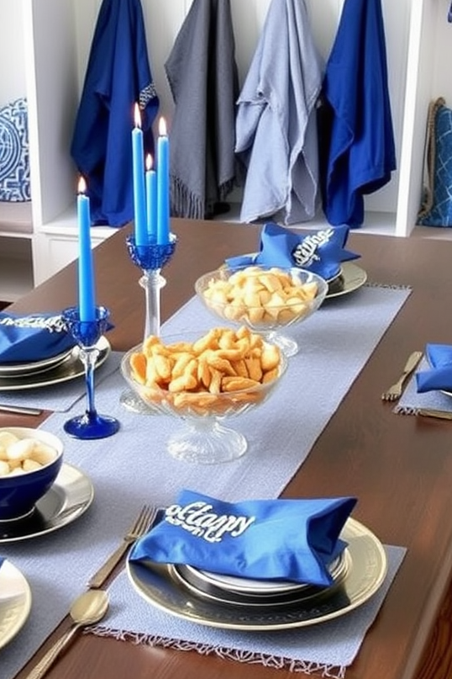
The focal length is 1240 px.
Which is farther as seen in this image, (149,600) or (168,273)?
(168,273)

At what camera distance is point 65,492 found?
1.64 m

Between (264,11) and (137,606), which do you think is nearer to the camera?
(137,606)

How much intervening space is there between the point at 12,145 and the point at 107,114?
0.36 metres

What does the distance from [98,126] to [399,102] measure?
1042 millimetres

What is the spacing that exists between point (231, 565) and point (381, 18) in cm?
292

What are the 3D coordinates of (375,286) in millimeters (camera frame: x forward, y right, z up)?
(2519, 304, 108)

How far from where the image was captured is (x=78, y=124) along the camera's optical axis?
169 inches

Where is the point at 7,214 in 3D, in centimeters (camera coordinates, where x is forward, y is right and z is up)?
(432, -76, 44)

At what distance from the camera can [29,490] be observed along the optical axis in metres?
1.54

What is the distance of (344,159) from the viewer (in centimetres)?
411

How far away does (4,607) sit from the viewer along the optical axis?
1.38 metres

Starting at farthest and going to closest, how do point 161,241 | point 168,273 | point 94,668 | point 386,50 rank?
point 386,50
point 168,273
point 161,241
point 94,668

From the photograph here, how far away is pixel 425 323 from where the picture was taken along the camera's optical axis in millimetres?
2313

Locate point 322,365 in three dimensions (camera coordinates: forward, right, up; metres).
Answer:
(2.12, 0.16, -0.04)

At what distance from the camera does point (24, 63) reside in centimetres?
444

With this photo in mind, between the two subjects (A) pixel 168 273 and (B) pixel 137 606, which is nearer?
(B) pixel 137 606

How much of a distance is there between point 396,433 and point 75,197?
2.86m

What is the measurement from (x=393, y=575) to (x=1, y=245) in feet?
11.5

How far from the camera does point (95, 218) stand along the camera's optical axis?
4.36m

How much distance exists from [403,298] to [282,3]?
1.85 m

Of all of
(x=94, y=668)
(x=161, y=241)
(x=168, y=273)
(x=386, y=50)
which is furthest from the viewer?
(x=386, y=50)

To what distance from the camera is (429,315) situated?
236cm
